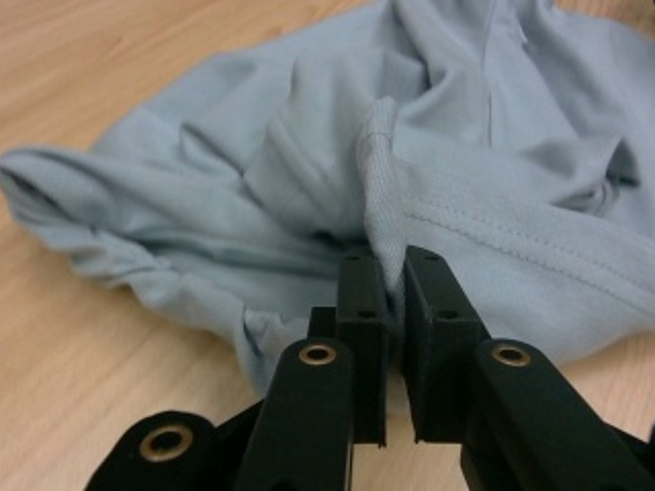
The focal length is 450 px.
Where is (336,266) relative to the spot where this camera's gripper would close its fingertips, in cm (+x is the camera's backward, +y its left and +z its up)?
(-5.0, 1.0, 0.0)

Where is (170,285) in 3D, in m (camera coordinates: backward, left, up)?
(-0.151, 0.052, -0.013)

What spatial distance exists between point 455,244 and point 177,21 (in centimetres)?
23.3

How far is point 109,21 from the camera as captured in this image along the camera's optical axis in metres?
0.272

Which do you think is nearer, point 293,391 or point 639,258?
point 293,391

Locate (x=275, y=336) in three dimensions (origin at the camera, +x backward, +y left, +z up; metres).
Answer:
(-0.133, 0.015, -0.027)

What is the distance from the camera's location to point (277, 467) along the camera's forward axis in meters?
0.050

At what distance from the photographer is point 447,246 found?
0.462 ft

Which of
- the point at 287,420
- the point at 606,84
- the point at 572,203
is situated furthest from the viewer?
the point at 606,84

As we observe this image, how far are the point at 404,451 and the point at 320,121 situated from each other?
12.2 cm

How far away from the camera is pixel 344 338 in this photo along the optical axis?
3.11 inches

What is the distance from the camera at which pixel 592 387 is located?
144 mm

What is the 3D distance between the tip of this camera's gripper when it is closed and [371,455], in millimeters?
59

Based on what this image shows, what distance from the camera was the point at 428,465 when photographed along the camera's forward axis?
0.432 feet

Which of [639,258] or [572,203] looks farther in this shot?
[572,203]

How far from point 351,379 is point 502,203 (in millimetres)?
107

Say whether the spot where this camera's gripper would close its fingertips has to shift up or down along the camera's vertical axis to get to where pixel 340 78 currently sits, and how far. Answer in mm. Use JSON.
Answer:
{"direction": "up", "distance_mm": 79}

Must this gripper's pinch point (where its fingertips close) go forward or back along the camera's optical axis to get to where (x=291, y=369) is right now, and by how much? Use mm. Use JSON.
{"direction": "back", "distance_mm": 46}

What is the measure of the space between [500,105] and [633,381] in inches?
5.67

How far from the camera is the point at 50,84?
0.770ft

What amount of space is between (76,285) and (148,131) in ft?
0.231

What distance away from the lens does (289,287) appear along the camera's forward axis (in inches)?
6.44

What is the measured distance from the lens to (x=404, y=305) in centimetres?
10.0

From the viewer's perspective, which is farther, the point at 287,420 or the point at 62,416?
the point at 62,416

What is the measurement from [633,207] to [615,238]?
0.061 m

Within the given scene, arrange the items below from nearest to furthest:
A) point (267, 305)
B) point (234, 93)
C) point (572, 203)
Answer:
point (267, 305) → point (572, 203) → point (234, 93)

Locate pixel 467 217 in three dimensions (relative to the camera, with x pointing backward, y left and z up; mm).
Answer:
(-144, -46, 9)
